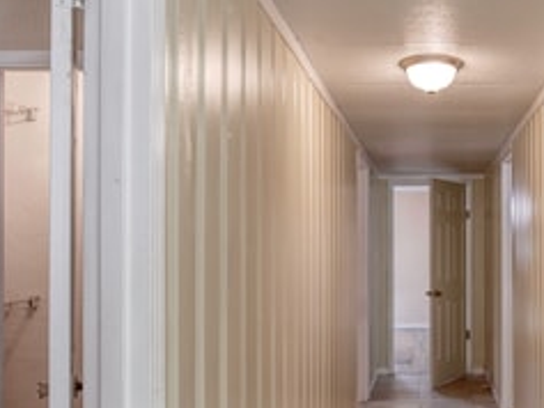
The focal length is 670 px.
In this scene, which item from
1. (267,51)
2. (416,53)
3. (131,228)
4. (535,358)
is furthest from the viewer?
(535,358)

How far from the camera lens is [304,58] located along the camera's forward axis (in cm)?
305

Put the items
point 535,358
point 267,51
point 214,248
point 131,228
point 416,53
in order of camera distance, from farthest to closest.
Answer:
point 535,358 → point 416,53 → point 267,51 → point 214,248 → point 131,228

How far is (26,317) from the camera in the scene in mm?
3956

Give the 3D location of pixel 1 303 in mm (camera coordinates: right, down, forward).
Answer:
(-1027, 407, 2934)

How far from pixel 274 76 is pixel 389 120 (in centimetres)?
197

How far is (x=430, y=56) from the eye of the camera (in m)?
2.88

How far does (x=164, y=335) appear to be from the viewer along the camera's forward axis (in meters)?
1.45

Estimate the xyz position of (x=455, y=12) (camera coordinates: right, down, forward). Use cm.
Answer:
(66, -68, 240)

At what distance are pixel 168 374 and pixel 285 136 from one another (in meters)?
1.43

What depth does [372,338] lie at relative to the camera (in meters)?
6.79

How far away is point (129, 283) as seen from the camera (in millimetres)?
1415

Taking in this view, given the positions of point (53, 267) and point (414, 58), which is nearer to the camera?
point (53, 267)

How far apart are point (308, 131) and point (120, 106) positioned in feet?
6.11

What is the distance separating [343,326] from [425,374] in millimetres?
3486

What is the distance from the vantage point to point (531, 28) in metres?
2.50

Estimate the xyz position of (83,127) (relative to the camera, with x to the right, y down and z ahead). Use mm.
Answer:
(-359, -148, 1494)

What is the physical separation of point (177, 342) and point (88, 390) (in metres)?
0.20

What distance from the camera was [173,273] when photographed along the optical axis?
1.52 metres

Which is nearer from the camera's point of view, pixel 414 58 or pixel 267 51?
pixel 267 51

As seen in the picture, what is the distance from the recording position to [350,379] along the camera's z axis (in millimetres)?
4653

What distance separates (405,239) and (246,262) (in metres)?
8.57

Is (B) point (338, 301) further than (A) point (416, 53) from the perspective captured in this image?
Yes
